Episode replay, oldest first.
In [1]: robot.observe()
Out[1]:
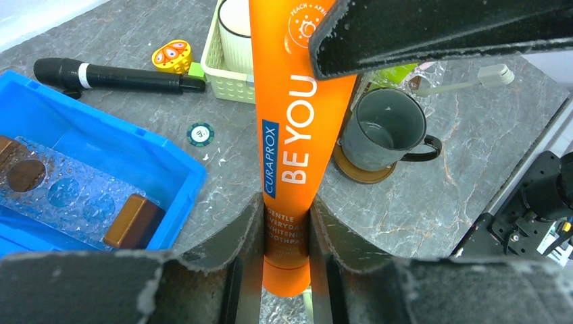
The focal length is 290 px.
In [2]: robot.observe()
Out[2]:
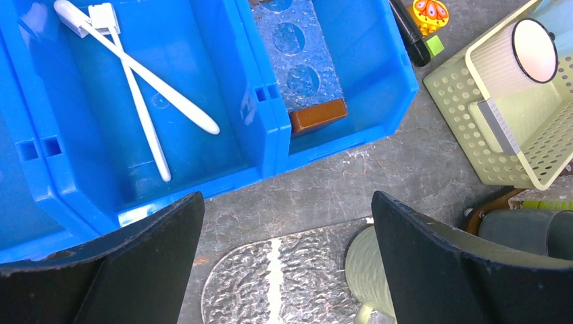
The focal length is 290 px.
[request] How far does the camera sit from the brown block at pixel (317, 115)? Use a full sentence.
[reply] From the lens, the brown block at pixel (317, 115) is about 276 millimeters away.
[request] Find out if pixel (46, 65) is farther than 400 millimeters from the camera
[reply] no
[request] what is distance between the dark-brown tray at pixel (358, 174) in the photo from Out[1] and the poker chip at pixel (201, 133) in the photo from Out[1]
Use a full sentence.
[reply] Measured point to point, the dark-brown tray at pixel (358, 174) in the photo from Out[1] and the poker chip at pixel (201, 133) in the photo from Out[1] are 242 millimeters apart.
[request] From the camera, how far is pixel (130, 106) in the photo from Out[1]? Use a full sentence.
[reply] Pixel (130, 106) in the photo from Out[1] appears at a camera distance of 449 millimeters.
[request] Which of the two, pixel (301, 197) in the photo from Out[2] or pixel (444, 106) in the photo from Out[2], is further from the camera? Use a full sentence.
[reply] Between pixel (301, 197) in the photo from Out[2] and pixel (444, 106) in the photo from Out[2], the more distant from the lens is pixel (444, 106) in the photo from Out[2].
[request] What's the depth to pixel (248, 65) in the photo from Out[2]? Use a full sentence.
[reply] In camera coordinates, pixel (248, 65) in the photo from Out[2] has a depth of 228 millimeters.
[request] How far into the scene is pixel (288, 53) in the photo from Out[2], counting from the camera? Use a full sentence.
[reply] From the lens, pixel (288, 53) in the photo from Out[2] is about 286 millimeters away.
